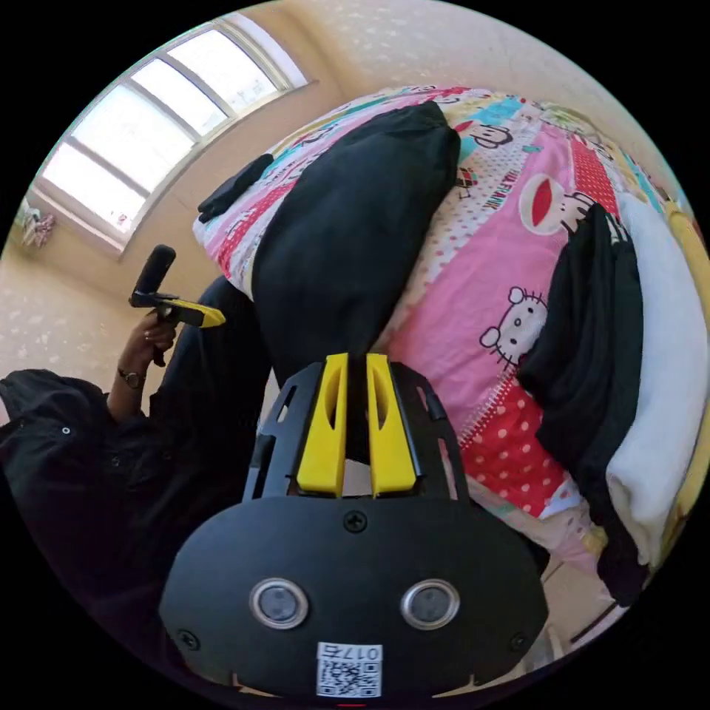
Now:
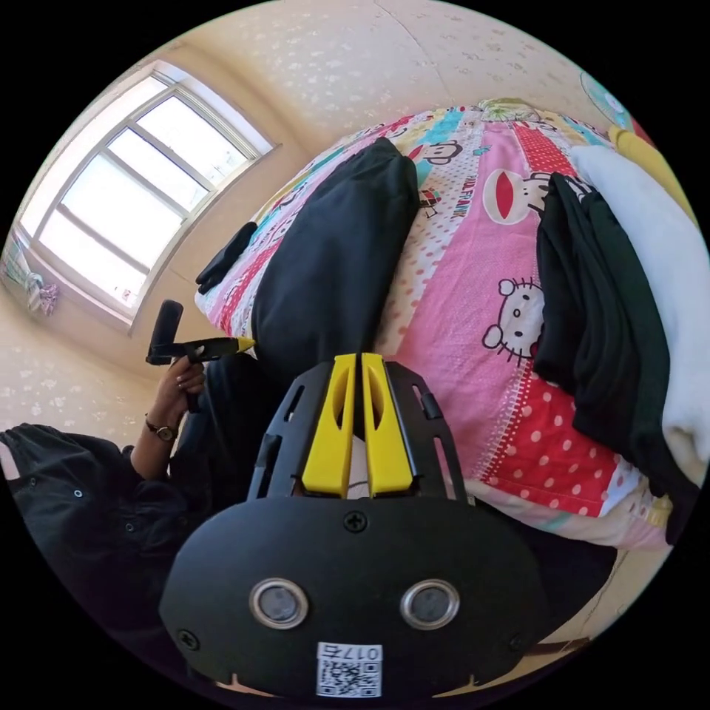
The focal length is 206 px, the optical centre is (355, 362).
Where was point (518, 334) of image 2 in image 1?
[513, 342]
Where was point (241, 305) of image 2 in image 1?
[244, 242]
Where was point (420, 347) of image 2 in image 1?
[422, 328]
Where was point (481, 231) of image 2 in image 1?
[509, 232]
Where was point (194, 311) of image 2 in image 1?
[191, 239]
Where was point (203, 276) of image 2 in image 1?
[206, 204]
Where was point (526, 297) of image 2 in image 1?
[530, 310]
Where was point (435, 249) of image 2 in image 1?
[459, 234]
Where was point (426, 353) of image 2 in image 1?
[426, 335]
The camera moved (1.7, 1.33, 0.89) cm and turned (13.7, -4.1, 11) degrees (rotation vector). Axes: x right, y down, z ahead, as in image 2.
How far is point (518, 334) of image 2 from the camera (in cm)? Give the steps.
Match in image 1: (513, 342)
Lens distortion: too large to triangulate
Depth by eye ~ 14.6 cm
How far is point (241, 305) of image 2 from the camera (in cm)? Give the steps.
Match in image 1: (244, 242)
Lens distortion: too large to triangulate
Depth by eye ~ 42.9 cm
